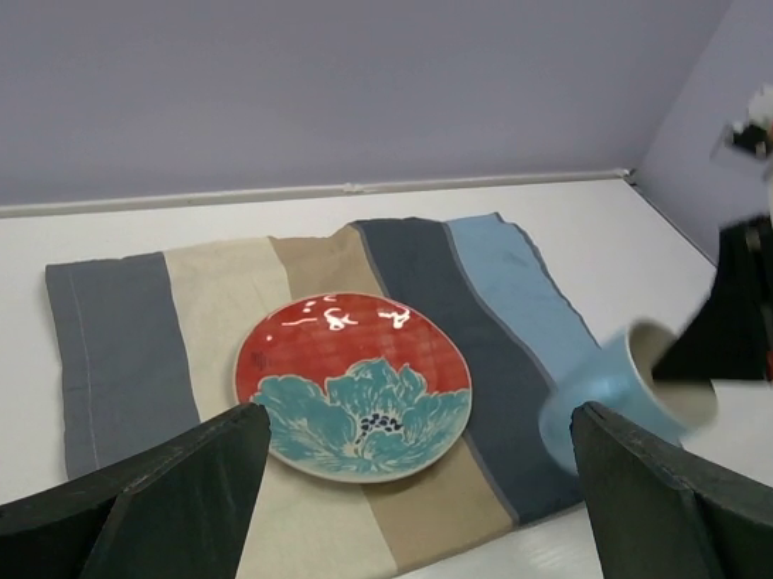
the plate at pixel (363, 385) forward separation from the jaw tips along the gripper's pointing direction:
9 inches
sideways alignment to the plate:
3 inches left
